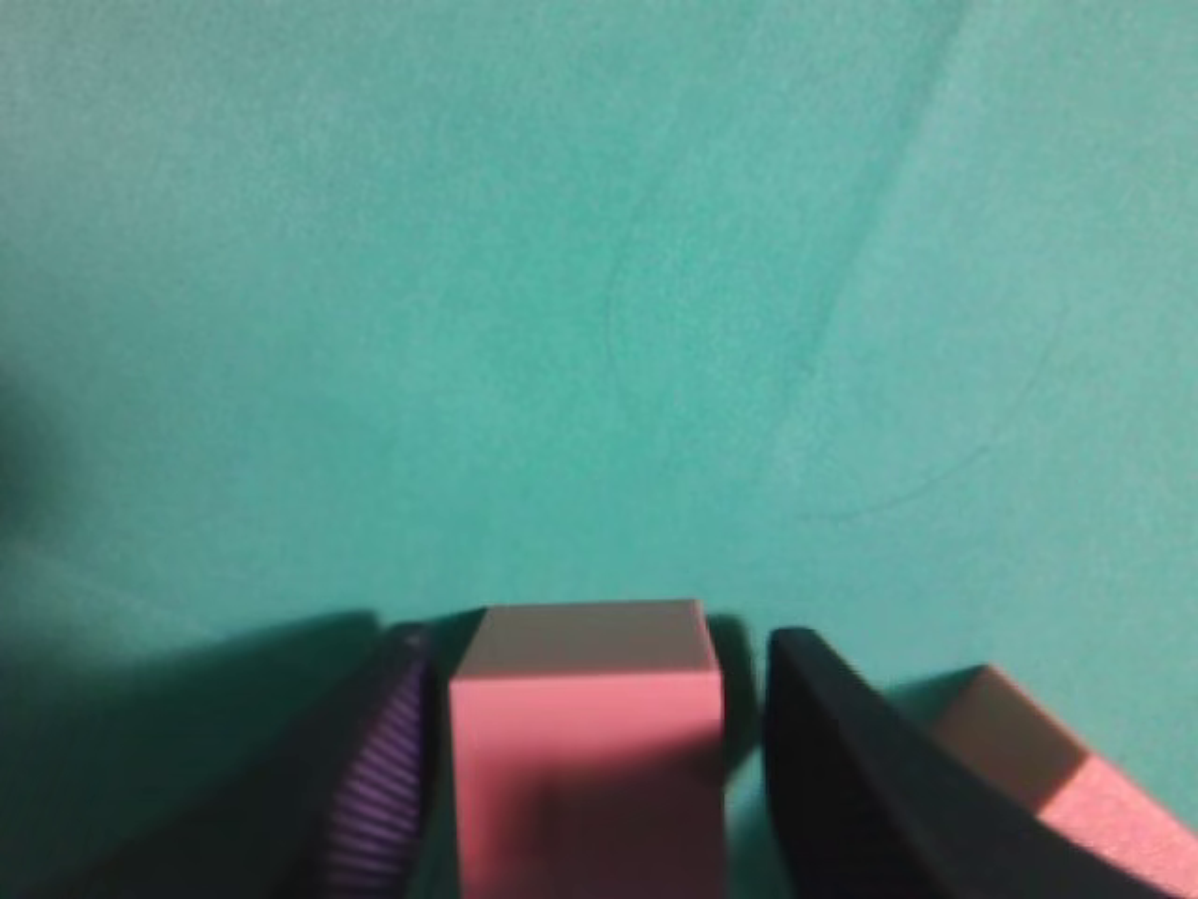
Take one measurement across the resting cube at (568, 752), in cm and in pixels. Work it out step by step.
True size ≈ 2.9 cm
Edges: (453, 755), (720, 749)
Size in pixels = √((720 - 453)² + (755 - 749)²) = 267 px
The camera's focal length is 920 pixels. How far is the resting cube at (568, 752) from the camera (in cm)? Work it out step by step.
Depth = focal length · true size / size in pixels = 920 · 2.9 / 267 = 10.0 cm
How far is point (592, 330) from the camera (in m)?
0.127
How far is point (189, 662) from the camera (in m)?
0.134
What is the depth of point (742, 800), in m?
0.134
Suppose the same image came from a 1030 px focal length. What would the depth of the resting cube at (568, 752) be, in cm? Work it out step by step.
Depth = focal length · true size / size in pixels = 1030 · 2.9 / 267 = 11.2 cm
